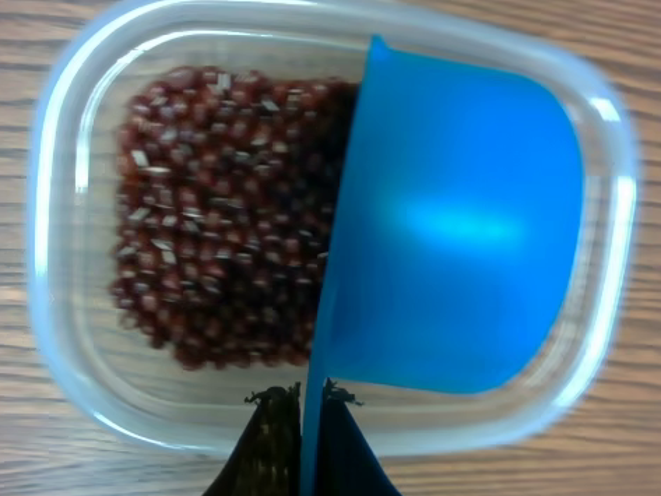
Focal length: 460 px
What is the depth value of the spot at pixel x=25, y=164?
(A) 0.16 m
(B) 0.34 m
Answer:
(A)
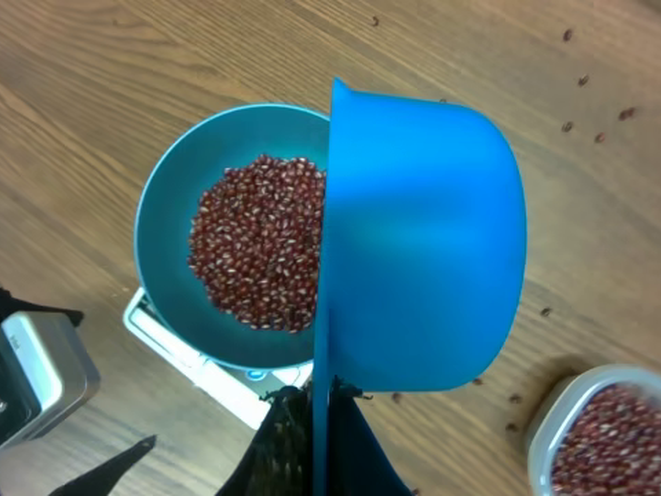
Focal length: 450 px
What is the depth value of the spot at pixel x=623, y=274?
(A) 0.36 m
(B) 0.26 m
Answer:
(A)
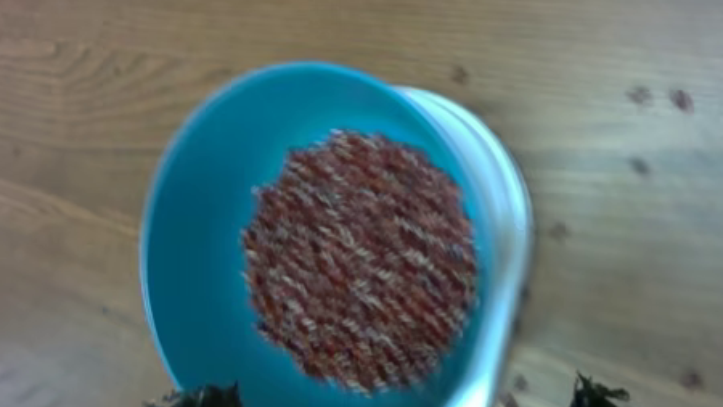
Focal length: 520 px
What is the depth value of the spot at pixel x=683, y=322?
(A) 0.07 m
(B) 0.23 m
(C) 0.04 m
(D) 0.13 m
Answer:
(B)
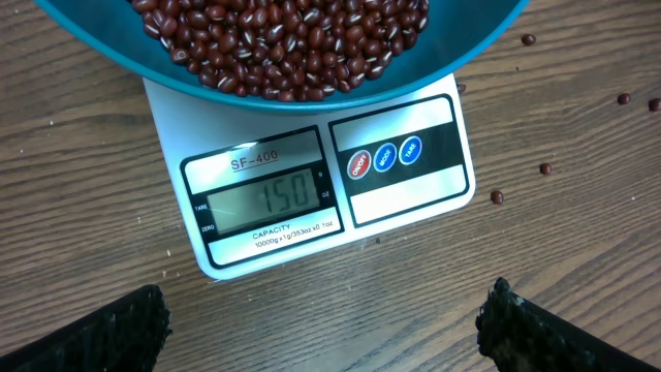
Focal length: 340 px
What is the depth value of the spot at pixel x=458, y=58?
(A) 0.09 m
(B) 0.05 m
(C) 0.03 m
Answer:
(A)
